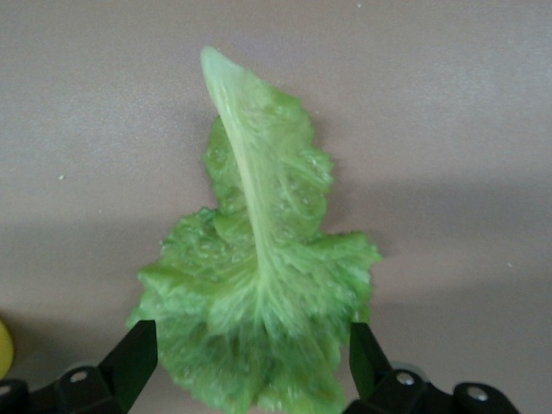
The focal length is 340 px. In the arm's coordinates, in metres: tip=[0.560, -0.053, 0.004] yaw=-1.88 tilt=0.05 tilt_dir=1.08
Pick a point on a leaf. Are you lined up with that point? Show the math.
Leaf: pixel (259, 285)
Where the gripper would land: (256, 330)
Offset right in the image ≈ 0.003 m
Offset up in the image ≈ 0.027 m
Image right, in the arm's axes = (cos(yaw), sin(yaw)) = (cos(-1.88), sin(-1.88)) = (-0.304, -0.953)
Image up, in the arm's axes = (-sin(yaw), cos(yaw)) = (0.953, -0.304)
Move = offset right × image right + offset up × image up = 0.003 × (-0.304, -0.953) + 0.027 × (0.953, -0.304) = (0.025, -0.011) m
Goal = tip + move = (0.560, -0.053) + (0.025, -0.011) = (0.585, -0.064) m
Distance to move = √(0.025² + (-0.011)²) = 0.027 m
Lined up (within 0.02 m)? 0.027 ≥ 0.02, so no
